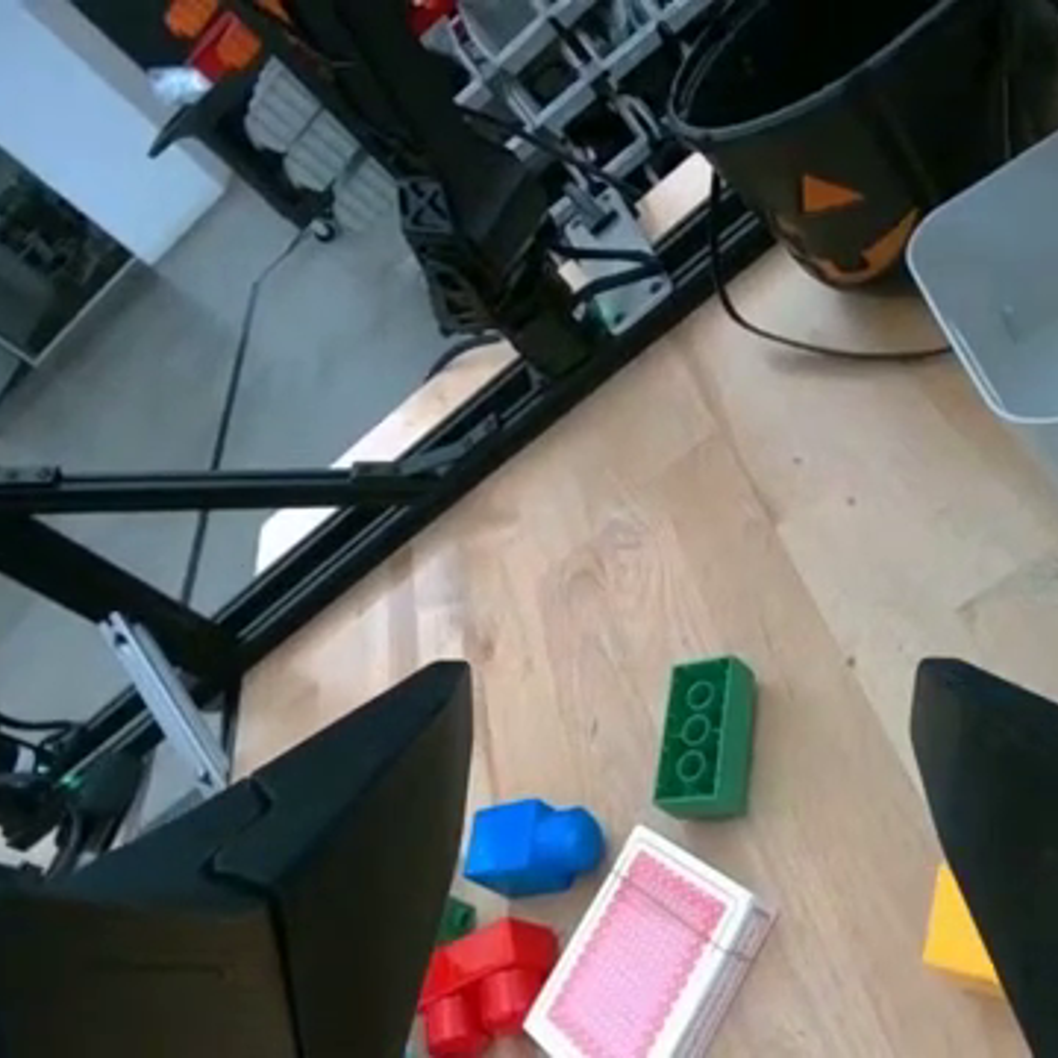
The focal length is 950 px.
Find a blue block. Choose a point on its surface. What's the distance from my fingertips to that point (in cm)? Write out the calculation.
Where the fingertips would meet: pixel (690, 697), depth: about 10.9 cm
Blue block: pixel (539, 841), depth: about 40.6 cm
Forward = object depth - fingertip depth = 40.6 - 10.9 = 29.7 cm
Right of the fingertips: about -3.6 cm
Down from the fingertips: about 11.3 cm
Total distance = sqrt(forward^2 + right^2 + down^2) = sqrt(29.7^2 + (-3.6)^2 + 11.3^2) = 32.0 cm
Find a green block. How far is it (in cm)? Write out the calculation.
Pixel: (700, 789)
Edges: (697, 819), (717, 659)
Apparent size = sqrt((717 - 697)^2 + (819 - 659)^2) = 161 px
Real size: about 6.9 cm
Depth = focal length * real size / apparent size = 950 * 6.9 / 161 = 40.7 cm
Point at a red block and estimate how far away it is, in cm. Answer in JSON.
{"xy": [486, 974], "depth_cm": 38.4}
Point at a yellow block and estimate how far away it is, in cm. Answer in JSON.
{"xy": [956, 956], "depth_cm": 27.4}
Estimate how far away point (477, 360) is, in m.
0.763
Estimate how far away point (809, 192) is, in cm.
43.0
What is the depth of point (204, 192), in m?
5.120
